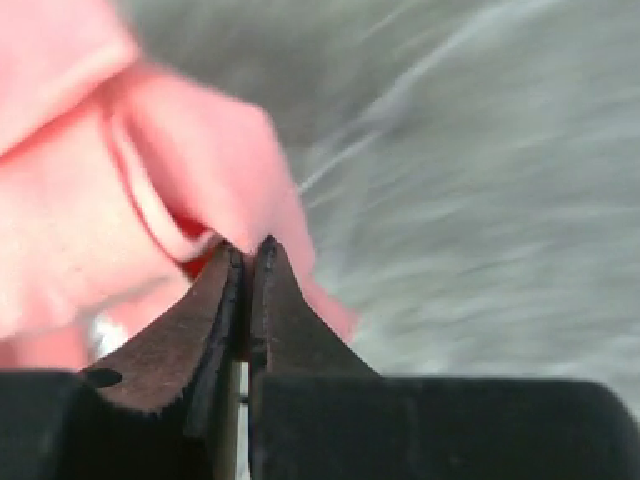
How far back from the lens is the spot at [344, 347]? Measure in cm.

9.0 cm

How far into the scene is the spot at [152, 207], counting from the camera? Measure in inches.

6.2 in

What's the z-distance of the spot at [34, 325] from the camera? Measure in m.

0.164 m

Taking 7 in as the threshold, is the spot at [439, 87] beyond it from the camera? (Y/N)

Y

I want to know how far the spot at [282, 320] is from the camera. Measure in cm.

9.9 cm

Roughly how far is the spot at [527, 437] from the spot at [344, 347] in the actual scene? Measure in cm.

5.7 cm

